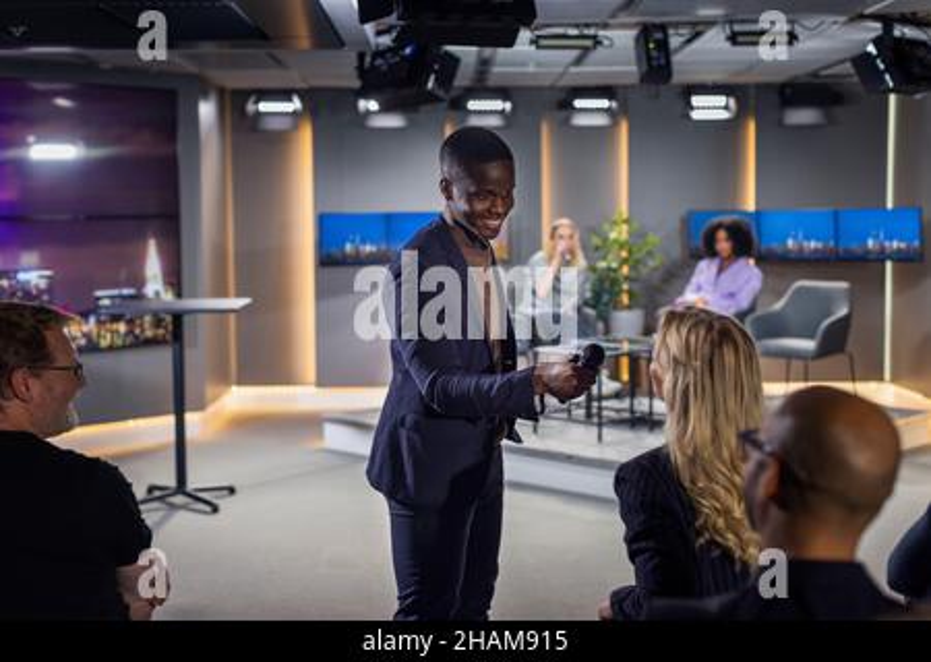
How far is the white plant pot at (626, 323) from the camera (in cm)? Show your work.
Endpoints: (608, 323), (644, 323)
Physical size ≈ 28.7 cm
Size in the image = 644 − 608 = 36 px
Focal length ≈ 1100 px
Depth = focal length × physical size / size in the image = 1100 × 28.7 / 36 = 876.9 cm
